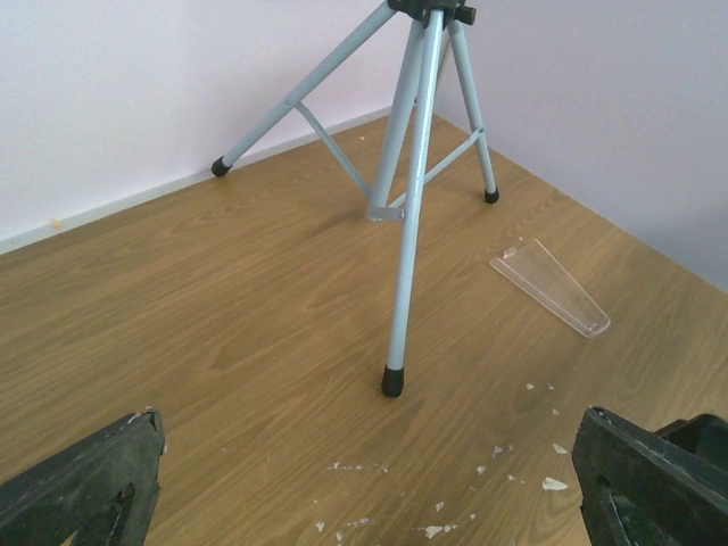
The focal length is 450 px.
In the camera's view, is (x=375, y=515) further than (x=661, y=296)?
No

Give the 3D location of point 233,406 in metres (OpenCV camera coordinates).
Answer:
(-0.105, 0.106, 0.364)

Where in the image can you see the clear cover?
(552, 287)

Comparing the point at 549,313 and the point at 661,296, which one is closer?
the point at 549,313

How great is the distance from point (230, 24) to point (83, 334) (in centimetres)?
35.2

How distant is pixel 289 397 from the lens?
1.244 feet

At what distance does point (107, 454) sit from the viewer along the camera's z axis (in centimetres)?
7.6

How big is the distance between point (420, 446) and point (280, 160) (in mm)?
409

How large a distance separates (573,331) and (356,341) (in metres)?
0.25

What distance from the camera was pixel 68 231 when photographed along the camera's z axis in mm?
456

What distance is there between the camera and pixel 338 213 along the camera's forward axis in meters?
0.55

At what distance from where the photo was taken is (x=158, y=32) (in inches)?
16.92

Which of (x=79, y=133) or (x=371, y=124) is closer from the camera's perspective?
(x=79, y=133)

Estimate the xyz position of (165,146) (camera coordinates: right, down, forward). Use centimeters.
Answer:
(-22.8, -15.2, 51.3)

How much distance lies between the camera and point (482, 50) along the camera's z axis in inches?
28.29

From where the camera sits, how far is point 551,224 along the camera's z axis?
61.6cm

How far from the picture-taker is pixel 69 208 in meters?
0.48

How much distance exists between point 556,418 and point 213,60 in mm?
514
